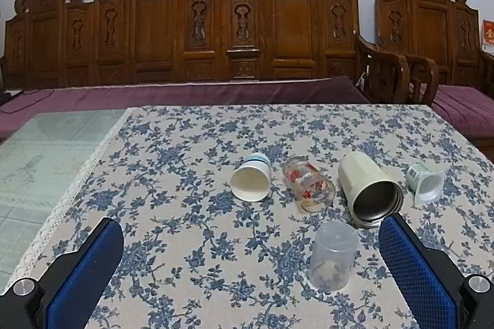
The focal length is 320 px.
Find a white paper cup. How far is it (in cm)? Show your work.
Pixel: (251, 177)
Endpoints: (236, 197), (270, 163)
Span in the image = √((270 − 236)² + (197 − 163)²) = 48 px
Real span ≈ 8.7 cm
Distance from the camera = focal length × real span / span in the image = 320 × 8.7 / 48 = 58.0 cm
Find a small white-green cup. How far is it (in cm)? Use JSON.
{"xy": [426, 182], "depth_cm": 52.2}
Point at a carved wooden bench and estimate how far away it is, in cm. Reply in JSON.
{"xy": [201, 36], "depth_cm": 155.5}
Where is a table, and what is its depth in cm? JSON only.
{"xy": [201, 320], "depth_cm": 34.0}
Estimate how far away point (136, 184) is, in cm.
60.0
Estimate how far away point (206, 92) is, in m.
1.42
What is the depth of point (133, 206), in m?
0.54
